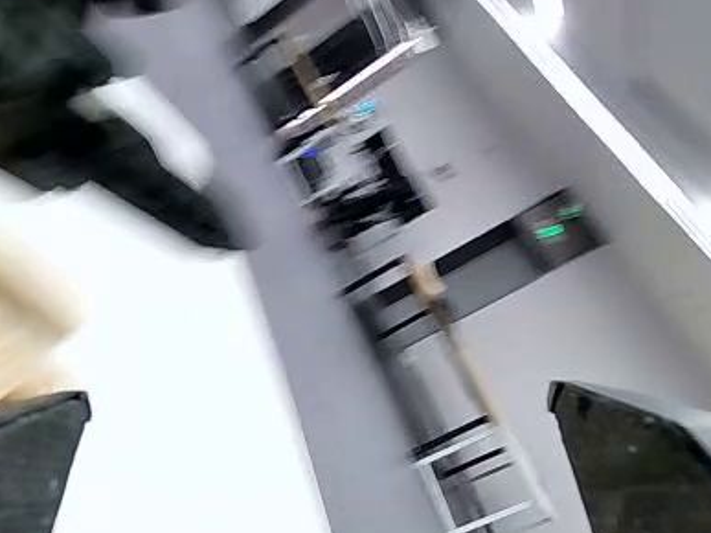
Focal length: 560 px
**Question:** What's the camera's distance to point (x=17, y=285)? Round it. Answer in a sentence.
**Answer:** The distance from the camera to point (x=17, y=285) comes out to 29 cm.

**Question:** Point (x=691, y=489) is it farther from camera than point (x=22, y=155)?
**Answer:** no

**Question:** Which of point (x=684, y=451) and point (x=26, y=285) is at the front, depth-wise? Answer in a sentence.
**Answer:** Point (x=684, y=451) and point (x=26, y=285) differ in depth, and the closer of them is point (x=684, y=451).

**Question:** If you measured straight from point (x=680, y=500) to point (x=22, y=155) with a ruler, what would you get? Round it. Answer in a sentence.
**Answer:** Going straight from point (x=680, y=500) to point (x=22, y=155) covers 20 cm.

**Question:** Could you check if point (x=616, y=497) is closer to the camera than 6 cm?
**Answer:** no

**Question:** Tell me the distance from the viewpoint to point (x=680, y=500). Round it. Answer in a sentence.
**Answer:** From the viewpoint of this photo, point (x=680, y=500) is 6 cm away.

**Question:** need distance point (x=17, y=285) to point (x=691, y=489)
Round it. Answer in a sentence.
**Answer:** Measured in 3D, the distance from point (x=17, y=285) to point (x=691, y=489) is 32 cm.

